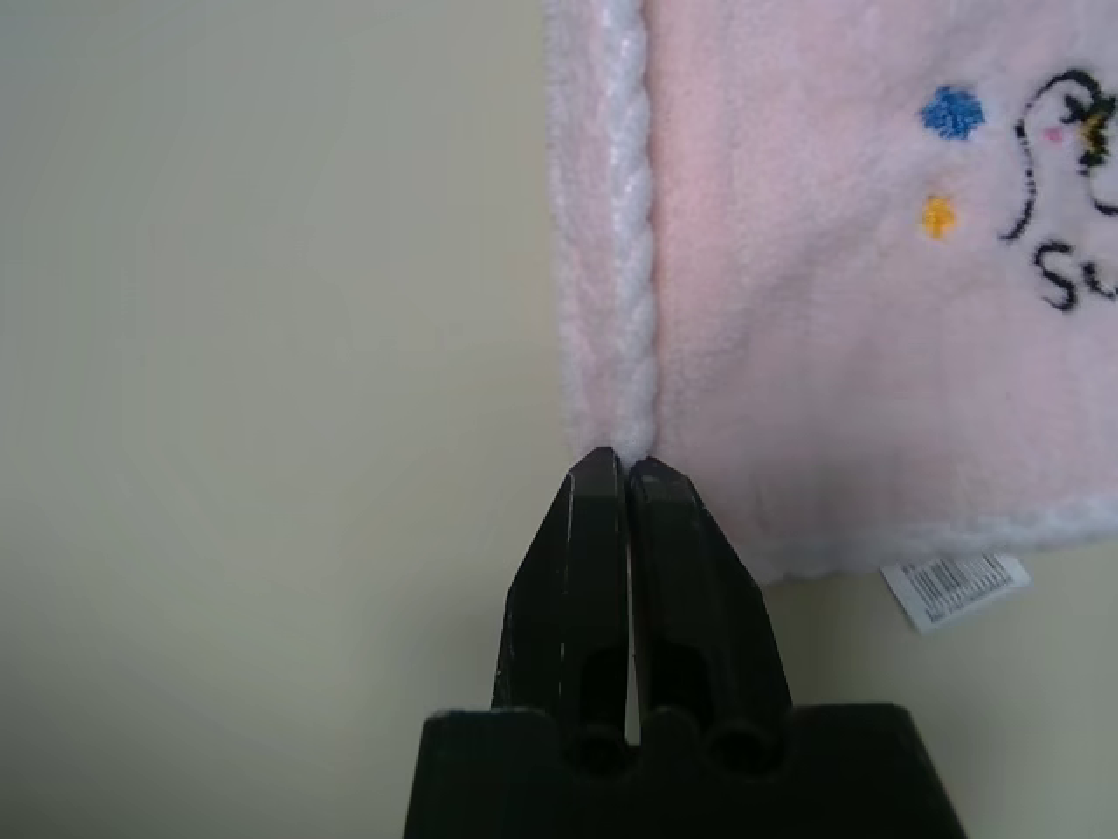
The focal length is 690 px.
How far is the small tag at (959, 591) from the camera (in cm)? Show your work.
Actual span ≈ 2.9 cm
Edges: (898, 601), (1030, 580)
Span in the image = √((1030 - 898)² + (601 - 580)²) = 134 px
Depth = focal length · actual span / span in the image = 690 · 2.9 / 134 = 14.9 cm
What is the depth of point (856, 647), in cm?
14.6
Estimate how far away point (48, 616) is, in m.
0.15
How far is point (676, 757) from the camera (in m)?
0.06
